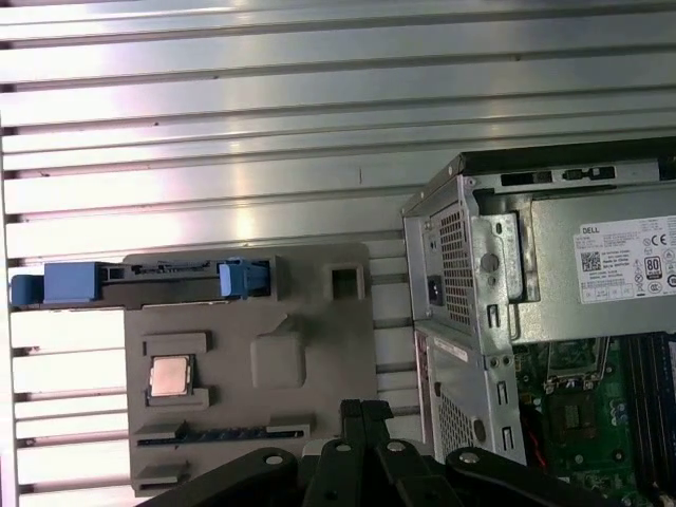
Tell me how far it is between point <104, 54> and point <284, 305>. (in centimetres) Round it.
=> 29 cm
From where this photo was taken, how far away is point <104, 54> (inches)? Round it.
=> 15 in
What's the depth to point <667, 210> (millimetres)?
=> 225 mm
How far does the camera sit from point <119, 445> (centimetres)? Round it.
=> 37 cm
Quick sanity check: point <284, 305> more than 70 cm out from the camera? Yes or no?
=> no
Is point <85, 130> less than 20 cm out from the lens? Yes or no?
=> no
